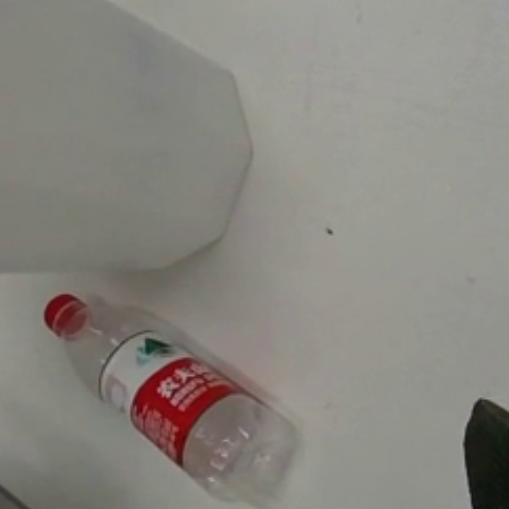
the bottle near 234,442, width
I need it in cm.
around 6.1 cm
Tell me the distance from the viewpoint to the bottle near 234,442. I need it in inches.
around 19.9 in
